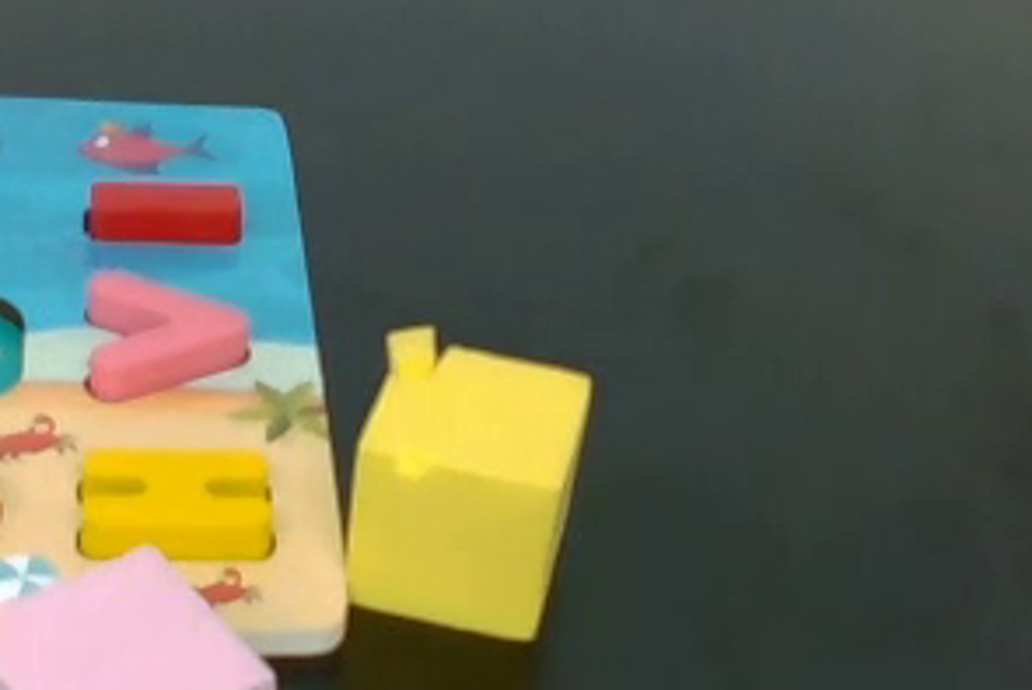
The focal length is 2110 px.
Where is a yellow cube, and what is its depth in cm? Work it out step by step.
Location: (470, 446)
Edge pixels: (430, 622), (491, 355)
Apparent size = √((491 − 430)² + (622 − 355)²) = 274 px
True size ≈ 4.4 cm
Depth = focal length × true size / apparent size = 2110 × 4.4 / 274 = 33.9 cm
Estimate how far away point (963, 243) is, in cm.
43.8
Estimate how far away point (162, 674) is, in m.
0.274
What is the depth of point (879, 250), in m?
0.433
